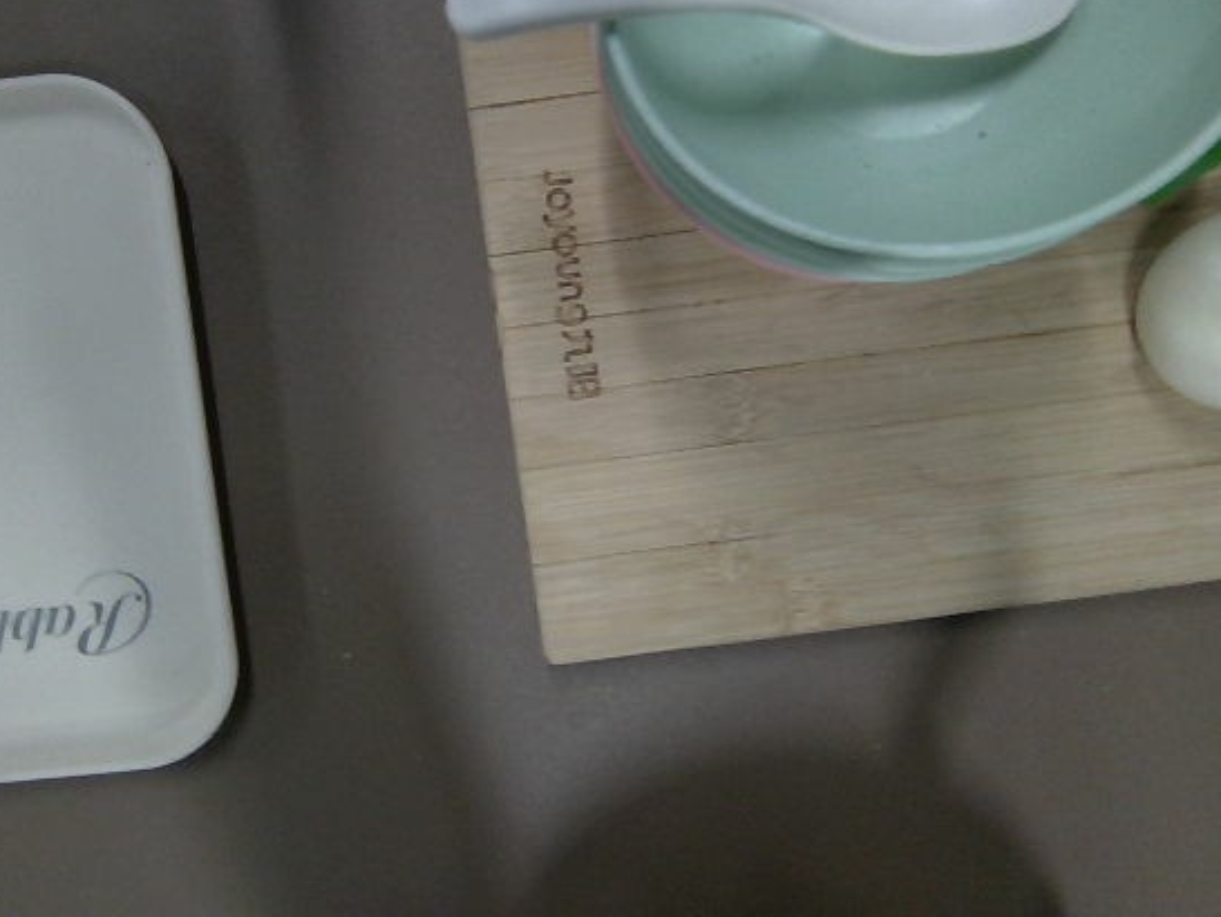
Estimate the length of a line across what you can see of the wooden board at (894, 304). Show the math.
Physical span ≈ 19.8 cm
Edge pixels: (503, 354), (1142, 273)
Span in the image = √((1142 − 503)² + (354 − 273)²) = 644 px
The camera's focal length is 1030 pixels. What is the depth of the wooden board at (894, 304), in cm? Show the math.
Depth = focal length × physical span ÷ span in the image = 1030 × 19.8 ÷ 644 = 31.7 cm
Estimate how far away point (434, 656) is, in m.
0.347
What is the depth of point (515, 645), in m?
0.346
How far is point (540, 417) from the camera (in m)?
0.323
